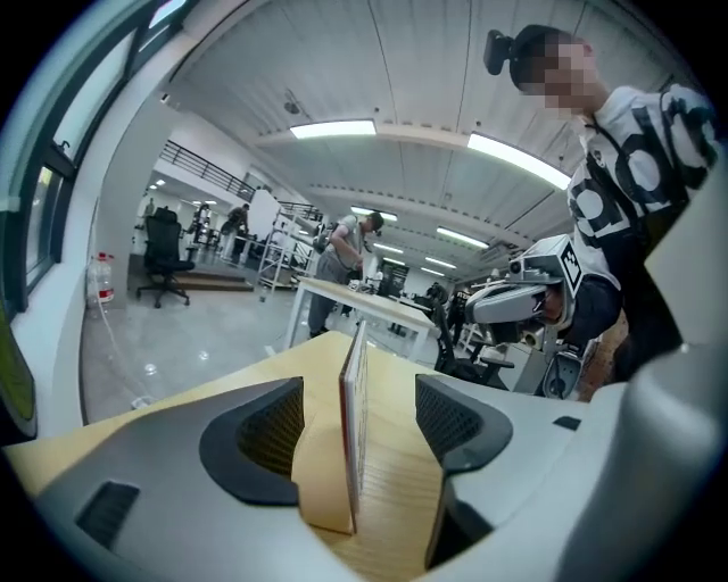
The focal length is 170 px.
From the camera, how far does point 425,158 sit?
203.4cm

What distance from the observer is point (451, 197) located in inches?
107.57

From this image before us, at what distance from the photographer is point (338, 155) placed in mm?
2490

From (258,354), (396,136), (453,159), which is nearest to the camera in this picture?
(258,354)

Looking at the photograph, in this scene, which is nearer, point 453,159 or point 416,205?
point 453,159

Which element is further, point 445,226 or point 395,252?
point 395,252

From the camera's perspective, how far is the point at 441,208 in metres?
3.24

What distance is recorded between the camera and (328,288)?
114.7 centimetres

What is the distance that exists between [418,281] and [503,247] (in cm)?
244.5

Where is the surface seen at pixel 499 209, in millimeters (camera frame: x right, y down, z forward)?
(2448, -1540, 2420)

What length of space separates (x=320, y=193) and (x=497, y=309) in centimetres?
472.5

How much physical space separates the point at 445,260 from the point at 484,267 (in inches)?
50.07

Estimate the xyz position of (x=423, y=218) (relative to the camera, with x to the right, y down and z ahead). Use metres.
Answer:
(1.460, -1.856, 3.837)

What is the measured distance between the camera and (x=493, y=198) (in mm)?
2241

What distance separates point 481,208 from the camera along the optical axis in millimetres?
2648

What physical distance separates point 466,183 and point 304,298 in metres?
2.92

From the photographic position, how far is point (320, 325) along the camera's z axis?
2.02 meters

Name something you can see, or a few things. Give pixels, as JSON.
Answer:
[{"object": "card stand", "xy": [354, 424]}]
